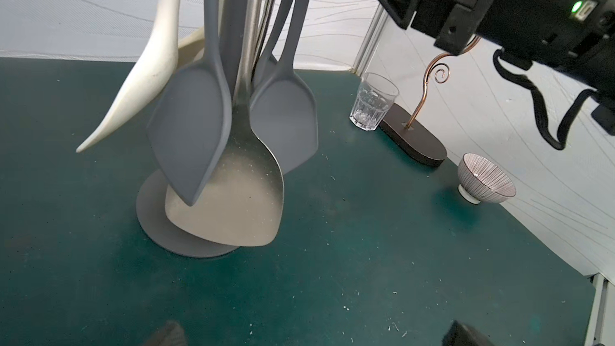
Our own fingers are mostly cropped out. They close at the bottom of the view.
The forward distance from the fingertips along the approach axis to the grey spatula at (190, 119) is 0.145 m.
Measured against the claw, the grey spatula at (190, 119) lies left.
